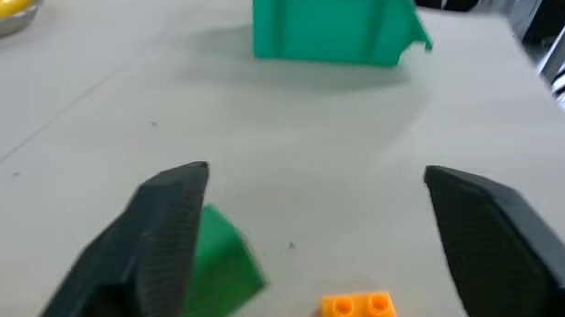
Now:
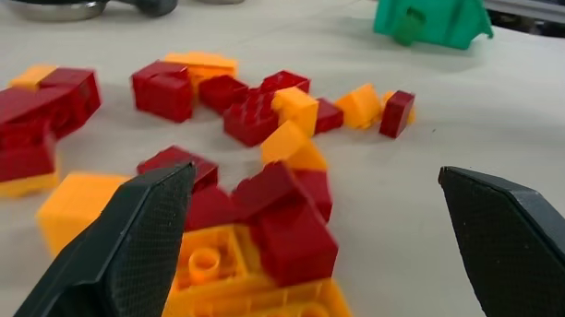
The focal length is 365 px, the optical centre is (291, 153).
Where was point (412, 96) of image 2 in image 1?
out of view
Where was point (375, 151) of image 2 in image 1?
out of view
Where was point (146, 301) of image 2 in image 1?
on the gripper
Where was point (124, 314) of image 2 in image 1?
on the gripper
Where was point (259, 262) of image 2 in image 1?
out of view
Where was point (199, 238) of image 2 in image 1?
out of view
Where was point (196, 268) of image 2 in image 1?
out of view
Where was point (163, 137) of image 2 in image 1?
out of view
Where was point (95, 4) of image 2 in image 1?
out of view
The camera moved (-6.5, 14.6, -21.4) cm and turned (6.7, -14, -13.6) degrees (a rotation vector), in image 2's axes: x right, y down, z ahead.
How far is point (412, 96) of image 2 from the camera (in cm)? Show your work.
Same point in image 1: out of view, so can't triangulate
Depth by eye ≈ 30.4 cm
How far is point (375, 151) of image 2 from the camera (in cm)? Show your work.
Same point in image 1: out of view, so can't triangulate
Depth by eye ≈ 28.2 cm
